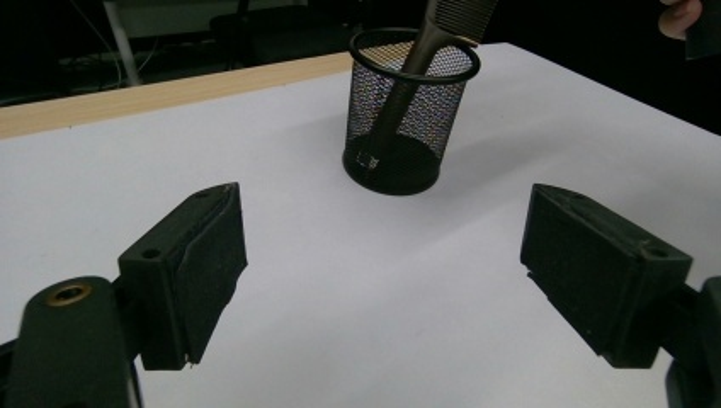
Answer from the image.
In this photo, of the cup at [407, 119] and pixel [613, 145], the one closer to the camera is the cup at [407, 119].
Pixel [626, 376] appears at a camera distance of 202 millimeters.
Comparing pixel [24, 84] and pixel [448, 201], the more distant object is pixel [24, 84].
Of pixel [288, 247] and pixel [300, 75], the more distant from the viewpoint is pixel [300, 75].
